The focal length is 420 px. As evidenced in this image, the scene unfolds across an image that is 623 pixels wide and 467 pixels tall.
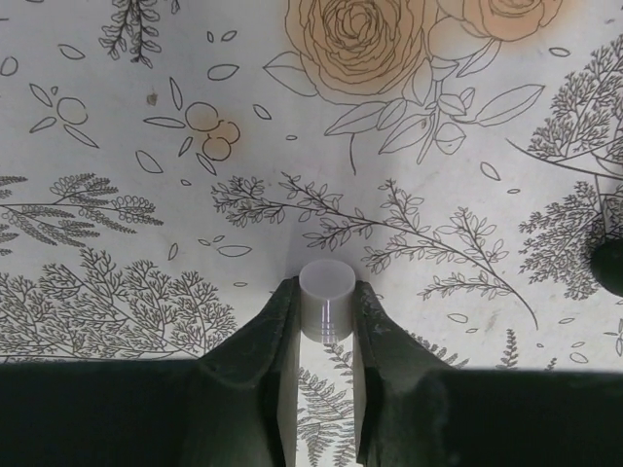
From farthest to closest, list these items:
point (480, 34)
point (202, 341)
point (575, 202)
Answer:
point (202, 341) > point (575, 202) > point (480, 34)

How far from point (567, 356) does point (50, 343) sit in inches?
8.19

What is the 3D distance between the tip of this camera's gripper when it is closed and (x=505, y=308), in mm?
69

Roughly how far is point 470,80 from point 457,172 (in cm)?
2.8

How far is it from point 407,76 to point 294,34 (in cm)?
3.3

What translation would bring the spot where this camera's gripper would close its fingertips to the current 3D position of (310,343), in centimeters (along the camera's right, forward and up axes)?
(-0.6, 1.6, -2.3)

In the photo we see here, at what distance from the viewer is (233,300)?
154 mm

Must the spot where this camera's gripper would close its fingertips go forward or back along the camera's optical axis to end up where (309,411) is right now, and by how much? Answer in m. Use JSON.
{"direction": "forward", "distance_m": 0.035}

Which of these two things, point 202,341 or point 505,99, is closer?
point 505,99

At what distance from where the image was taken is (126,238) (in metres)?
0.14

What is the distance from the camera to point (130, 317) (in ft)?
0.52

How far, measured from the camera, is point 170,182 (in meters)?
0.13

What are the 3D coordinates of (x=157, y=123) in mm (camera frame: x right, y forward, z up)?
(-45, 124, 32)

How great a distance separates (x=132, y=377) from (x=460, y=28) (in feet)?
0.38

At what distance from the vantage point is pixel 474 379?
32 mm

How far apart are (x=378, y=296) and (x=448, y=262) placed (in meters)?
0.03

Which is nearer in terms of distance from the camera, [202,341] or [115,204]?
[115,204]

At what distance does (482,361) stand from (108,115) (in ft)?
0.53

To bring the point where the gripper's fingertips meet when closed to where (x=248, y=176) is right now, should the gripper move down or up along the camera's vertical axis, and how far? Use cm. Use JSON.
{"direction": "up", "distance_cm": 3.8}

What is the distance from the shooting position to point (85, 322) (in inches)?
6.33

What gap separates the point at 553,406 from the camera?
0.03 meters

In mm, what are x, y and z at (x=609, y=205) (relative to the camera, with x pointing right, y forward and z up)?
(100, 134, 9)

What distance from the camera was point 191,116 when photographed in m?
0.12

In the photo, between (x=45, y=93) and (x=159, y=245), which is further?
(x=159, y=245)

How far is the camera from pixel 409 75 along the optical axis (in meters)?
0.12

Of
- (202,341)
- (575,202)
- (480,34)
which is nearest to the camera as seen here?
(480,34)

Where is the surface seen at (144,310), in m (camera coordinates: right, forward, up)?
(-0.062, 0.158, -0.029)
